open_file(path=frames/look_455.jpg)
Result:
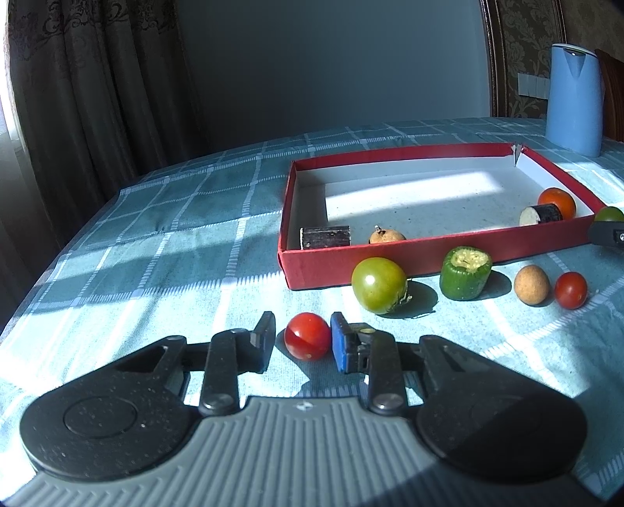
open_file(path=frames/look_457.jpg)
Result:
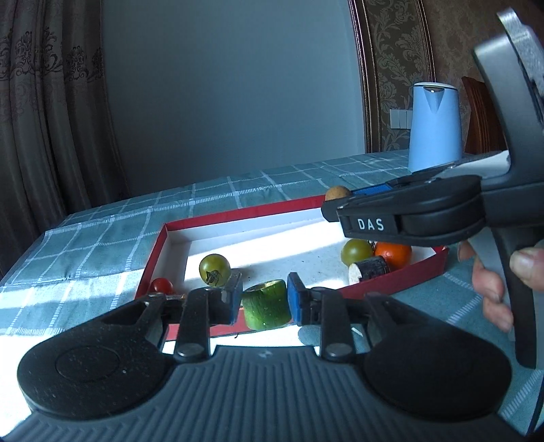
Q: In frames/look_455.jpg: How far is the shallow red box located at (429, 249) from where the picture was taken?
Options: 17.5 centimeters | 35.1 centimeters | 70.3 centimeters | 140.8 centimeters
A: 17.5 centimeters
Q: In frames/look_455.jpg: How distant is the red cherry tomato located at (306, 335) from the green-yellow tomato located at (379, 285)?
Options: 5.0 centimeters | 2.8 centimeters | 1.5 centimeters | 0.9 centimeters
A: 5.0 centimeters
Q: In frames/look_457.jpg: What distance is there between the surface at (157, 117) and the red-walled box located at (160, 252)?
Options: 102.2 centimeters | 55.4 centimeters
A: 102.2 centimeters
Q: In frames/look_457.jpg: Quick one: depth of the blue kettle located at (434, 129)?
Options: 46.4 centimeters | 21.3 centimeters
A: 46.4 centimeters
